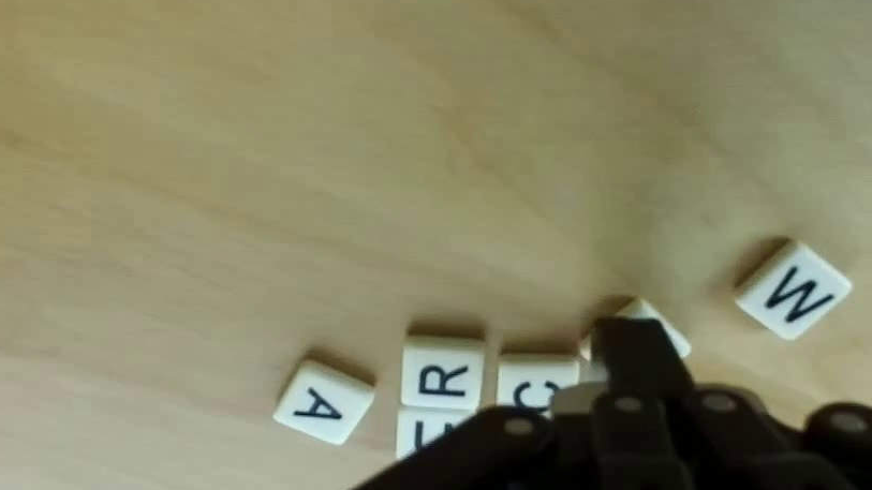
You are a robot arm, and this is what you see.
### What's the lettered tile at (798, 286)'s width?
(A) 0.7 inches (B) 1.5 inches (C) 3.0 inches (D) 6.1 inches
A

